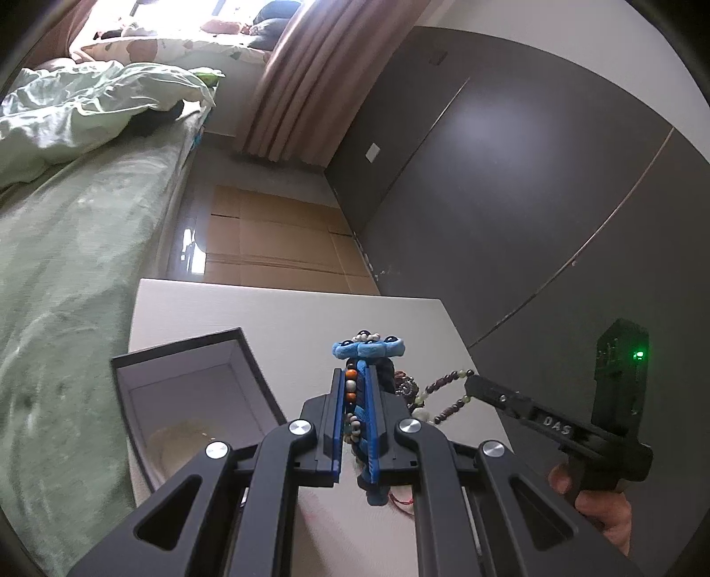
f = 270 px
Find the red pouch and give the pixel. not visible
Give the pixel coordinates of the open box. (186, 391)
